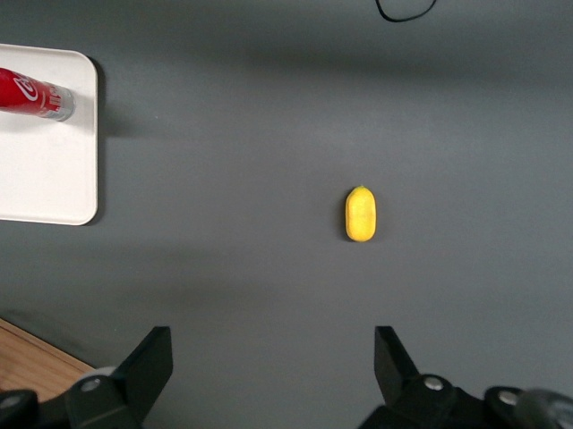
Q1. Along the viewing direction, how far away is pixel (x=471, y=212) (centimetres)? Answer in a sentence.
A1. The distance from the camera to pixel (x=471, y=212) is 58.1 centimetres.

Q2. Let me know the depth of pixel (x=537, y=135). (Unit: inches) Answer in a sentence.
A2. Pixel (x=537, y=135) is at a depth of 22.2 inches.

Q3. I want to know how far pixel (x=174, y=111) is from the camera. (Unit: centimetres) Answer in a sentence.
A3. From where the picture was taken, pixel (x=174, y=111) is about 54.0 centimetres away.

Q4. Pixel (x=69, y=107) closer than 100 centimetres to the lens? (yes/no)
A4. yes

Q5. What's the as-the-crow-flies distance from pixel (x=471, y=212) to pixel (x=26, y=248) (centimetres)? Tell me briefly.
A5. Straight-line distance, pixel (x=471, y=212) to pixel (x=26, y=248): 74.7 centimetres.

